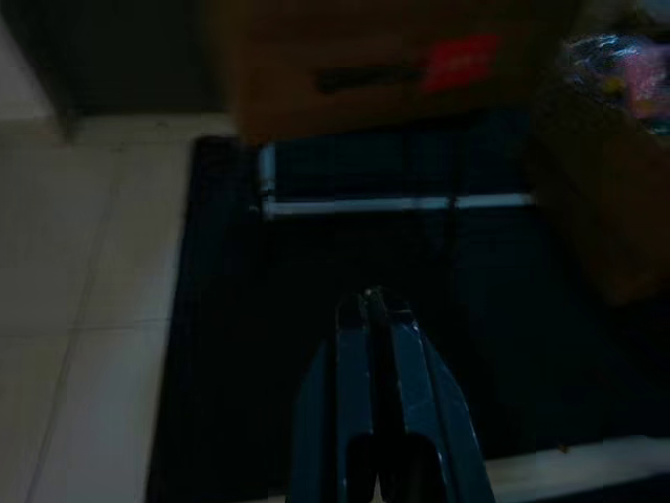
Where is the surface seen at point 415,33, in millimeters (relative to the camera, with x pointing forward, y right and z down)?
(476, 83, -243)

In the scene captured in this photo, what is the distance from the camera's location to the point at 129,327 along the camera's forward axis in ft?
2.674

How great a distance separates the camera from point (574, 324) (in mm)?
860

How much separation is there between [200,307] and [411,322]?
2.674 feet

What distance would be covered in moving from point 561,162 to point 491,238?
21.5 cm

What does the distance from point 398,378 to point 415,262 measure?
863mm

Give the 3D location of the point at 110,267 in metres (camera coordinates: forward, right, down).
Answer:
(0.885, -0.475, 0.033)

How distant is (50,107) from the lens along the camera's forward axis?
1.051m

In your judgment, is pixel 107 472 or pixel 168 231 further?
pixel 168 231

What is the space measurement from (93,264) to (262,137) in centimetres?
57.8

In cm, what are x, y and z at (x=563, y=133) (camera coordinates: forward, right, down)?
(89.3, 46.6, -24.6)

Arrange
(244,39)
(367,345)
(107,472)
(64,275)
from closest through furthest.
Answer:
(367,345) < (244,39) < (107,472) < (64,275)

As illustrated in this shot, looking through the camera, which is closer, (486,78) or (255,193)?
(486,78)

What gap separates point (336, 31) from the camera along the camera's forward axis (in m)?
0.444

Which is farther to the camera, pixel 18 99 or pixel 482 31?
pixel 18 99

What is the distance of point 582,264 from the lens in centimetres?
93.2

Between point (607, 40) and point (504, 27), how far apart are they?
45.0 centimetres

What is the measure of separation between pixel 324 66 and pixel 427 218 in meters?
0.584

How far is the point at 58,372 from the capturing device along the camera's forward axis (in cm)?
76.4

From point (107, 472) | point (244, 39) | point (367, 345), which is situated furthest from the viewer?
point (107, 472)

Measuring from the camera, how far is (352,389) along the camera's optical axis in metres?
0.071

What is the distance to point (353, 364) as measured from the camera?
75mm

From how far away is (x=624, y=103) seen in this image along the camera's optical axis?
764mm
